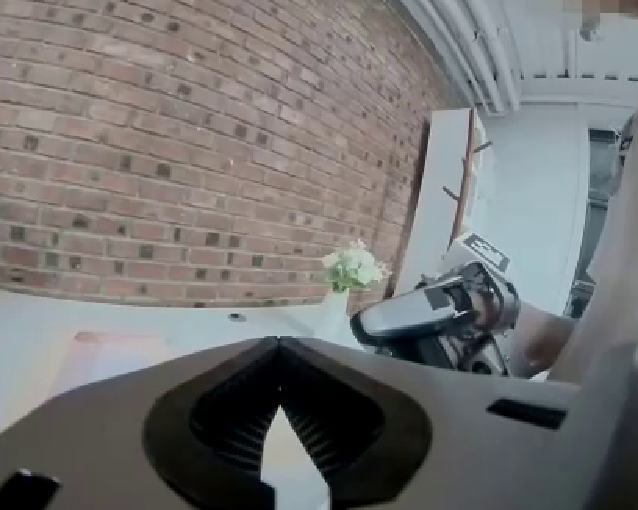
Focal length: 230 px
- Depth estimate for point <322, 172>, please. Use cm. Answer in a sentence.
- Point <322, 172> sits 89.9 centimeters from the camera.
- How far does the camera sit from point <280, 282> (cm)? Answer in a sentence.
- The estimated depth of point <280, 282> from the camera is 91.4 centimeters.
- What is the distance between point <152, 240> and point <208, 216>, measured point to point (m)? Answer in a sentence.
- The segment joining point <152, 240> and point <208, 216> has a length of 0.179 meters.
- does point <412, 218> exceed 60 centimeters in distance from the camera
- Yes
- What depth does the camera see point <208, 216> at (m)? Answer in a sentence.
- Point <208, 216> is at a depth of 0.650 meters.
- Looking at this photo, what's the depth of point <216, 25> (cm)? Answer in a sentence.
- In this image, the depth of point <216, 25> is roughly 46.2 centimeters.
